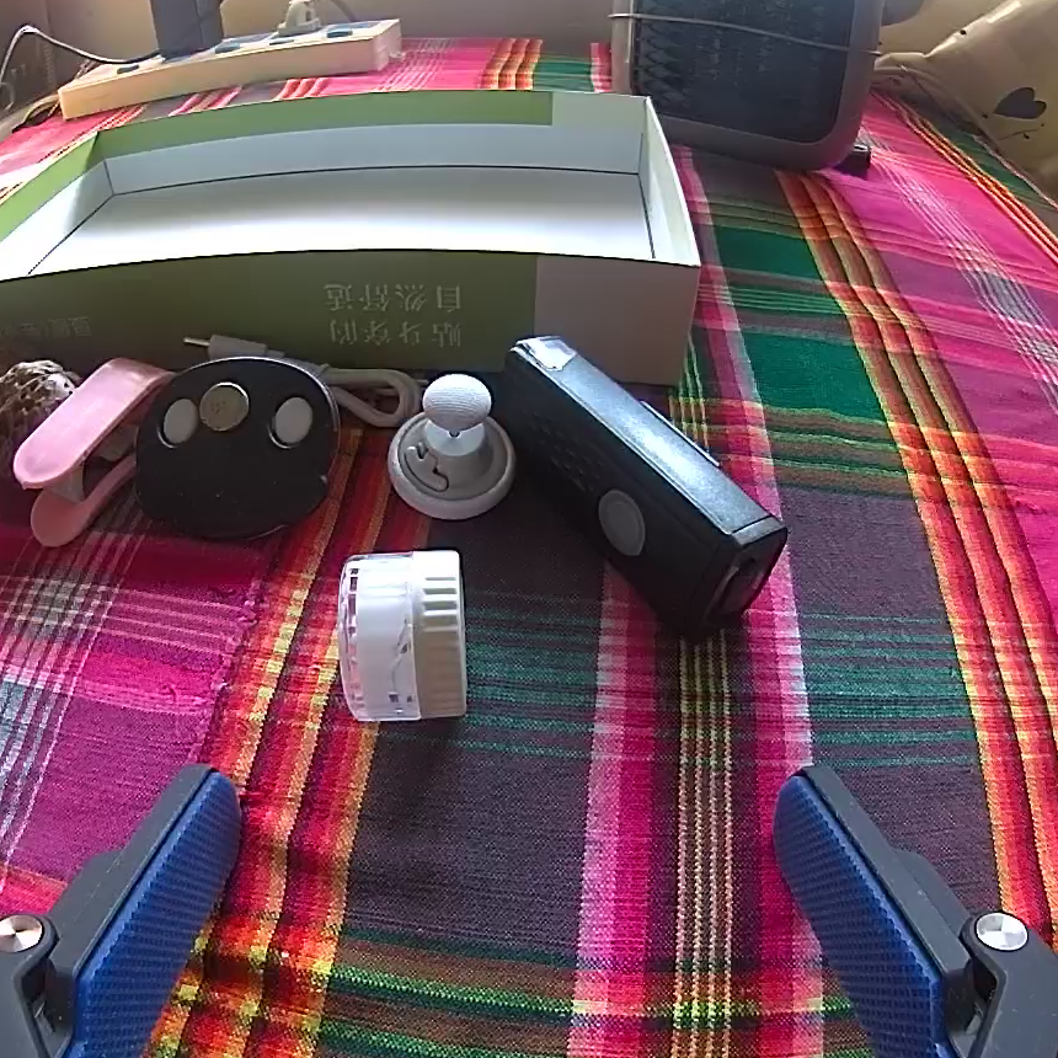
From the camera's view, would pushing the pink clip on its right side make it slide toward the white ribbed cap @ (x=404, y=636)?
Answer: no
Because of the pink clip, which side of the frame is the safe lane, left or right?
Answer: right
Were the white ribbed cap @ (x=404, y=636) swapped with the black oval disc, would the white ribbed cap @ (x=404, y=636) move toward the right side of the frame?
Answer: no
Which side should I shove the green-and-white box @ (x=309, y=289) from, right or left, so it slides out of the frame across the closer side edge?
Answer: right
